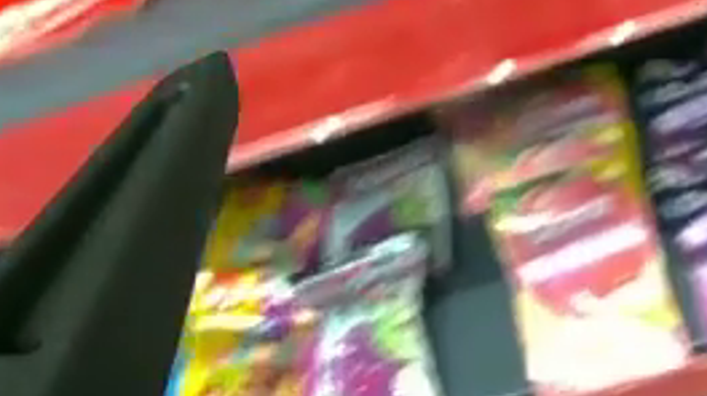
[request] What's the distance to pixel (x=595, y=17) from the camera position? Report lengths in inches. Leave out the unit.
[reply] 11.3
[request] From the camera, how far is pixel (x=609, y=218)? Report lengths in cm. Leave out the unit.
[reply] 63.9
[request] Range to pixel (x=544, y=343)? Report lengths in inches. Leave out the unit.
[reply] 25.5
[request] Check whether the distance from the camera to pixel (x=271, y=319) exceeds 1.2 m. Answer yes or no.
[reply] No
